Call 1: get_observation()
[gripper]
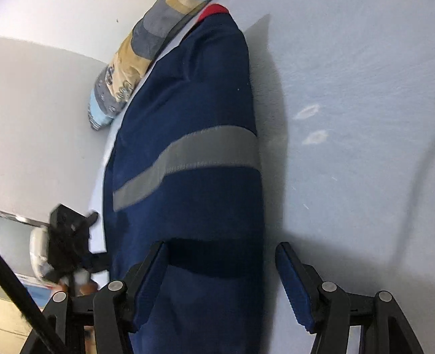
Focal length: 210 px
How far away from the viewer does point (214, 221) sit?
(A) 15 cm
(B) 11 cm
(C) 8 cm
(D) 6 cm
B
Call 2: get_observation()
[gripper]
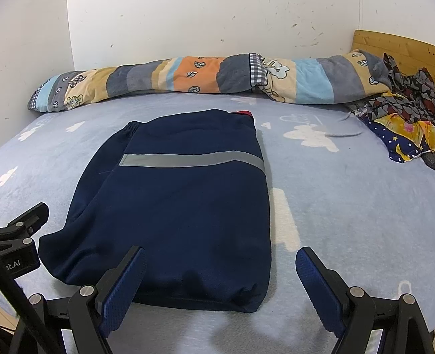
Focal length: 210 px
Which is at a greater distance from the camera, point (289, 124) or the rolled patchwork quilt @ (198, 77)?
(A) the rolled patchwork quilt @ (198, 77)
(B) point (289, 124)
A
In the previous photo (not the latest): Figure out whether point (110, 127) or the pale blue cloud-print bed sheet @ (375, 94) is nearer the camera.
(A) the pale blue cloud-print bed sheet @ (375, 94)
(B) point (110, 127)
A
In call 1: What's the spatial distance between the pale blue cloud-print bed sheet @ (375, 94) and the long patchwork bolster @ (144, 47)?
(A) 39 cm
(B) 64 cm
B
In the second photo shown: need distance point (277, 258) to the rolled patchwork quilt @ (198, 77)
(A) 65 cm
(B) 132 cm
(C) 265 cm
A
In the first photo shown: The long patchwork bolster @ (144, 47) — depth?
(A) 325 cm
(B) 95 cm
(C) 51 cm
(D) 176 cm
C
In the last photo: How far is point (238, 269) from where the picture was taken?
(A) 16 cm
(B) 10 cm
A
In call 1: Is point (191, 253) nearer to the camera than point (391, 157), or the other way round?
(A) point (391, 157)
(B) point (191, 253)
A
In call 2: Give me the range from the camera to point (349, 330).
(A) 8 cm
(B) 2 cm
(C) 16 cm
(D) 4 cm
D
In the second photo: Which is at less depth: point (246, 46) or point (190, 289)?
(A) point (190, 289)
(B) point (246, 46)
A
